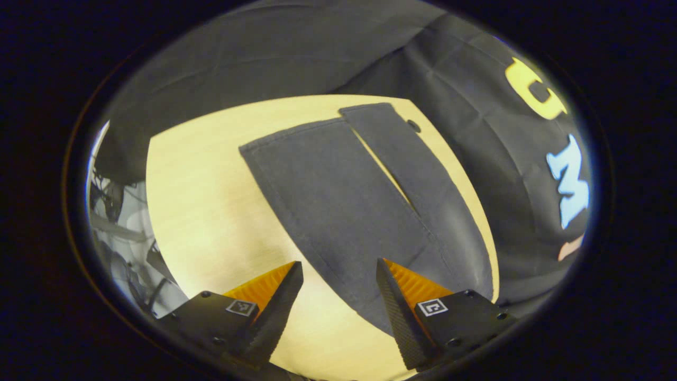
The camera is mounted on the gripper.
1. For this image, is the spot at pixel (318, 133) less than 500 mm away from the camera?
yes
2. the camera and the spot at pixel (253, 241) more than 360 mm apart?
no
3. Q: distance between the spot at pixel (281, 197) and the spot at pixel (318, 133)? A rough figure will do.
156 mm
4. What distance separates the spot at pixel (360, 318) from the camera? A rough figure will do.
195 mm
